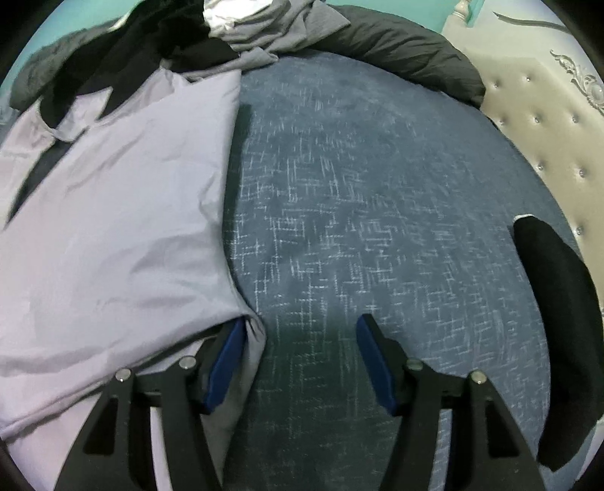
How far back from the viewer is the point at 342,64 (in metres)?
0.40

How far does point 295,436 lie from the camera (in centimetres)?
9.6

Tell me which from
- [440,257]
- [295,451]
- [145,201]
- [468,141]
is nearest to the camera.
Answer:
[295,451]

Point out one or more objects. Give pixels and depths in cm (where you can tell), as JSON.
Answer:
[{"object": "blue bedspread", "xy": [377, 188], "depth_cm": 19.1}, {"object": "black garment", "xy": [555, 302]}]

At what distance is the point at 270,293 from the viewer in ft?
0.43

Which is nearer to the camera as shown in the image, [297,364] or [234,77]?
[297,364]

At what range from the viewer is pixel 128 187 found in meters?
0.12

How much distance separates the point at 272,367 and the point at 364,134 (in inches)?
10.04

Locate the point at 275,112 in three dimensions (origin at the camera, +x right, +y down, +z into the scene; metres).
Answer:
(-0.030, -0.167, 0.228)

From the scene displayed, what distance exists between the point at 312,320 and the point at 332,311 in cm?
1.3

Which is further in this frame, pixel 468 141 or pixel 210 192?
pixel 468 141

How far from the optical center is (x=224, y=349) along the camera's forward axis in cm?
8.4

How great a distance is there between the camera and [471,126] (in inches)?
14.22

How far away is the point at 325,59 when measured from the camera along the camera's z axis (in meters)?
0.40

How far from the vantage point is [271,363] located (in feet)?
0.37

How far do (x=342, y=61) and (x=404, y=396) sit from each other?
0.64 m

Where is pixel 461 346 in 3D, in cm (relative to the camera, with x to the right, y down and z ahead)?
(11.5, 6.3, 13.0)

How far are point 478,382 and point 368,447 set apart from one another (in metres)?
0.08
